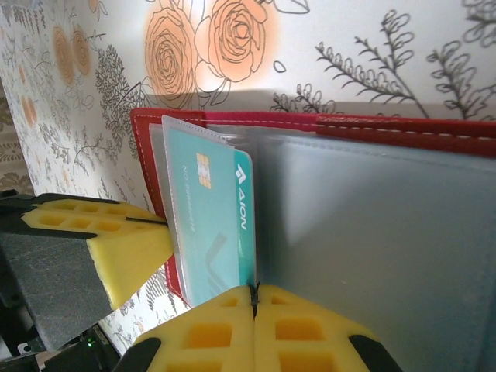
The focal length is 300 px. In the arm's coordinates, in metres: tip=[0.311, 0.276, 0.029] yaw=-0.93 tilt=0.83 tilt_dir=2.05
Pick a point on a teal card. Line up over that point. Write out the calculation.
Teal card: at (214, 209)
Going straight down, the gripper lands at: (286, 280)
Gap right in the image ≈ -0.022 m
Gap up in the image ≈ 0.023 m
Image right, in the arm's axes = (cos(yaw), sin(yaw)) = (cos(-0.93), sin(-0.93)) = (0.598, -0.802)
Image up, in the arm's axes = (-sin(yaw), cos(yaw)) = (0.802, 0.598)
Move = gap right × image right + gap up × image up = -0.022 × (0.598, -0.802) + 0.023 × (0.802, 0.598) = (0.005, 0.031) m
Goal = tip + move = (0.311, 0.276) + (0.005, 0.031) = (0.316, 0.307) m
Distance to move = √(0.005² + 0.031²) = 0.031 m
Lined up already (within 0.02 m)? 0.031 ≥ 0.02, so no
